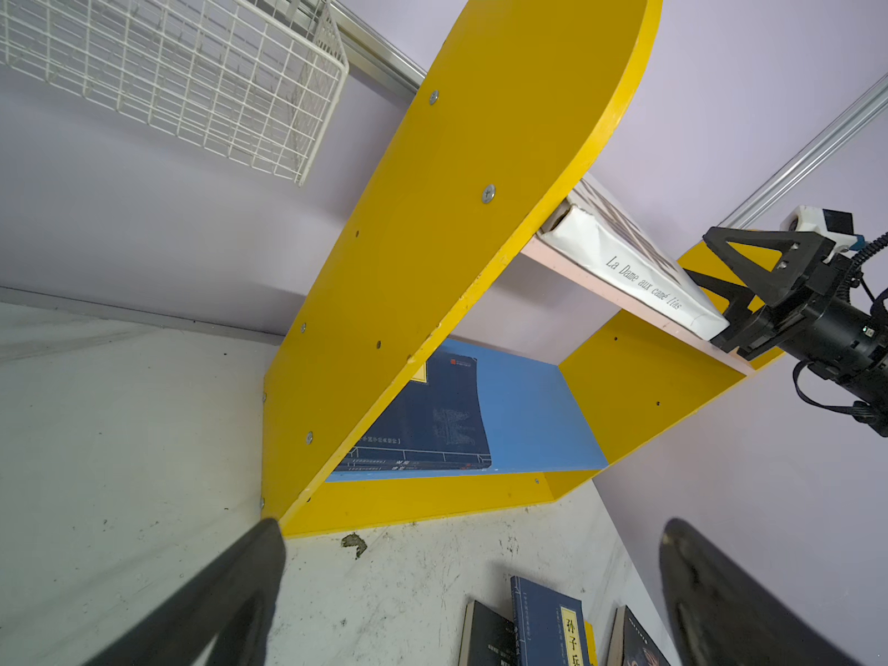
The vertical direction in the image that takes the gripper away from the white book at pixel (591, 230) is down.
Horizontal side of the white book at pixel (591, 230) where the fingertips appear: left
In this picture, the navy book at pixel (428, 433) is positioned, with respect to the white book at pixel (591, 230), to the left.
The way the white book at pixel (591, 230) must go, vertically in the frame, to land at the navy book at pixel (428, 433) is down.
the depth move for the navy book at pixel (428, 433) to reach the white book at pixel (591, 230), relative to the camera, is closer
